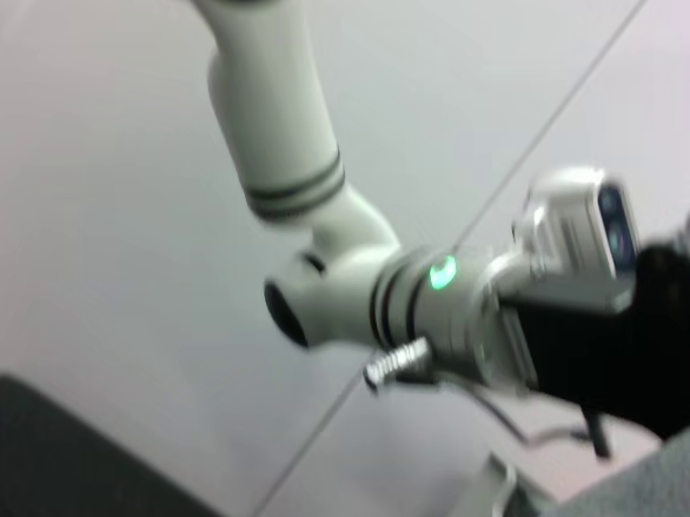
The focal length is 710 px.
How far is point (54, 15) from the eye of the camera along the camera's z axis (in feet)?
1.87

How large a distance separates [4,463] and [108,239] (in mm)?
199

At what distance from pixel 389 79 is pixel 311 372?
26.5 cm

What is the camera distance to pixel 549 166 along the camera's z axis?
0.65 m

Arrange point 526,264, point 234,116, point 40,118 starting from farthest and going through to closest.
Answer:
point 40,118
point 234,116
point 526,264

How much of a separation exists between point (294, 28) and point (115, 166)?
0.30 m

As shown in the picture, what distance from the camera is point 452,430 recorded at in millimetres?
661

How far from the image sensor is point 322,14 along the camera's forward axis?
599 mm

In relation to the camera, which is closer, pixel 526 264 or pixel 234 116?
pixel 526 264

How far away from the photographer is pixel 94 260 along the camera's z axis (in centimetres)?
59.6

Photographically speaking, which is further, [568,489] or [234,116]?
[568,489]

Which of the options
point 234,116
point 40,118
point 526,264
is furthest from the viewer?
point 40,118

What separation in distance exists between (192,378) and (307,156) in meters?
0.30

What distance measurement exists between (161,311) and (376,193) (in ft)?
0.69

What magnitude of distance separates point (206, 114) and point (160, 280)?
0.474ft

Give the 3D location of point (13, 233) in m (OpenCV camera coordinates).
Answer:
(-0.268, -0.020, 0.585)

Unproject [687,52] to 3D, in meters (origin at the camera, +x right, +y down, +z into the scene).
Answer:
(0.310, -0.187, 0.654)

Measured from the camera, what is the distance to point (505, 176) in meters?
0.64

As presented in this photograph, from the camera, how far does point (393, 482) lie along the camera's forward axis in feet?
2.15

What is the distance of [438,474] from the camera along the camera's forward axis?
2.173 feet

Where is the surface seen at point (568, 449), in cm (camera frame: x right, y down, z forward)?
(21.3, 18.2, 68.3)

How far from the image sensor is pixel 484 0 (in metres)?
0.62
